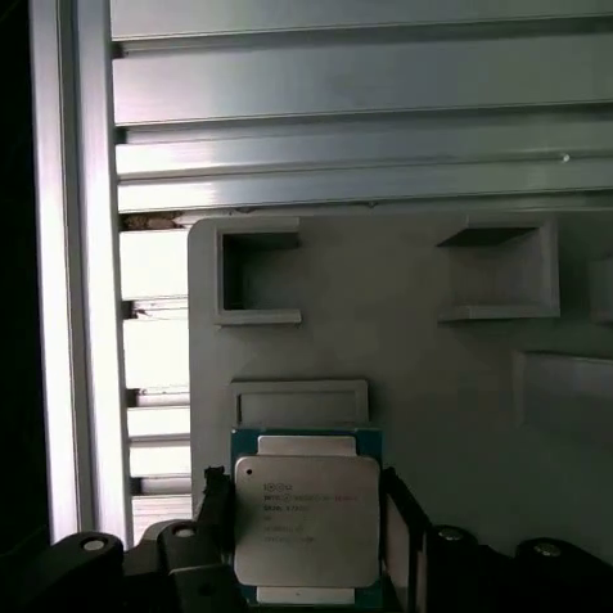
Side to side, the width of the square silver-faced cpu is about 0.04 m.
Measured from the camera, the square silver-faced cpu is 0.15 m away.
